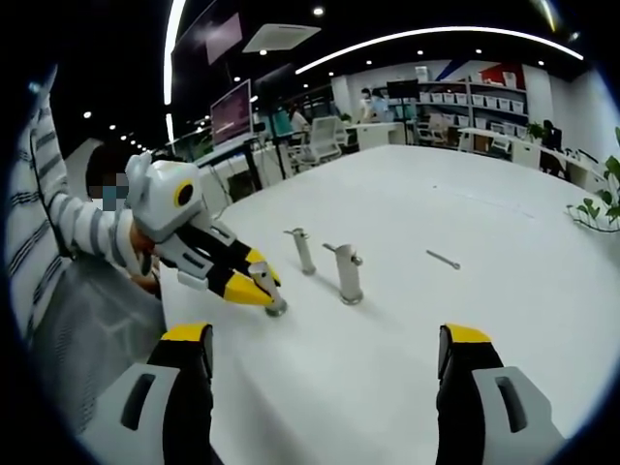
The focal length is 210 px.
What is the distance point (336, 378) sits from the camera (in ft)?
0.469

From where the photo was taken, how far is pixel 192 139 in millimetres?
4193

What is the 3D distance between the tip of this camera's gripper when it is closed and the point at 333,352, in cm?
5.9

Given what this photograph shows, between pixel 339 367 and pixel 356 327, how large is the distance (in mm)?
45

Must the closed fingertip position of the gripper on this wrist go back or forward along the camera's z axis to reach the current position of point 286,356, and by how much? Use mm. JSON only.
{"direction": "forward", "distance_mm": 44}

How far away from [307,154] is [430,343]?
253.4 cm

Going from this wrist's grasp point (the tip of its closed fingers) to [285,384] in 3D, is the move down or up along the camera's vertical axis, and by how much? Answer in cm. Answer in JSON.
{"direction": "down", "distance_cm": 6.5}

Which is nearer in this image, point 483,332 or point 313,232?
point 483,332

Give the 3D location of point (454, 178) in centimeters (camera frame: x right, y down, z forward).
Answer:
(37.7, -16.4, 46.7)

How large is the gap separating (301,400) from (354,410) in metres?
0.043

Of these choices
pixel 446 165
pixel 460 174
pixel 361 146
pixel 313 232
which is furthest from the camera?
pixel 361 146

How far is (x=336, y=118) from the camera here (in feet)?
7.538

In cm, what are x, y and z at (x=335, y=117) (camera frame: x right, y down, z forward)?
(20.6, -151.0, 228.1)

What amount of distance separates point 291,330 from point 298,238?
0.103 metres

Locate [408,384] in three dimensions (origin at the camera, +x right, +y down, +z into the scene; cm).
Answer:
(7.1, 11.8, 12.3)

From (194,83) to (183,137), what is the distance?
1.652m

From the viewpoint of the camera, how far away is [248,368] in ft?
0.524

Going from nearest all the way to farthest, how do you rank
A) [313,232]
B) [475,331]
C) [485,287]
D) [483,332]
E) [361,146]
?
[475,331], [483,332], [485,287], [313,232], [361,146]

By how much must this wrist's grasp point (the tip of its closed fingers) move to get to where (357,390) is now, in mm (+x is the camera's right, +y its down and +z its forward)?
(27, 61, 4)

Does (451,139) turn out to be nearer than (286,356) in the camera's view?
No

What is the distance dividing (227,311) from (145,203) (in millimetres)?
161

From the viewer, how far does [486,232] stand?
0.255 metres

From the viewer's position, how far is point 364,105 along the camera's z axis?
386.6cm

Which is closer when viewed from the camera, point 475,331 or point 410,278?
point 475,331

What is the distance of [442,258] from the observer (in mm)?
236

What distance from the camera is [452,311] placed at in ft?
0.551

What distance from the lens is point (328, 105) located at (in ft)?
16.444
